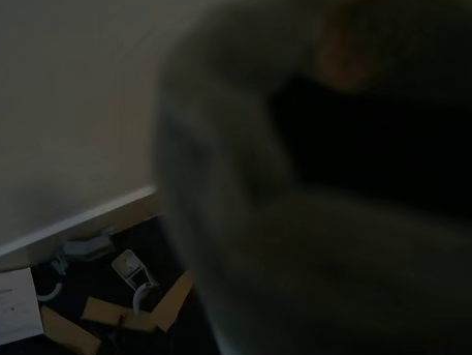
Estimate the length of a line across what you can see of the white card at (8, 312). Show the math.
Actual span ≈ 11.5 cm
Edge pixels: (1, 273), (13, 341)
Span in pixels = √((13 - 1)² + (341 - 273)²) = 69 px
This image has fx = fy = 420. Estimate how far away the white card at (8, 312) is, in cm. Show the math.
Depth = focal length × actual span / span in pixels = 420 × 11.5 / 69 = 70.0 cm
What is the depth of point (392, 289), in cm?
6.1
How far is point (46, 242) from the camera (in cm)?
70.5
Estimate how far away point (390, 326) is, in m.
0.061
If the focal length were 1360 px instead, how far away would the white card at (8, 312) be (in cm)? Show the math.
Depth = focal length × actual span / span in pixels = 1360 × 11.5 / 69 = 226.7 cm
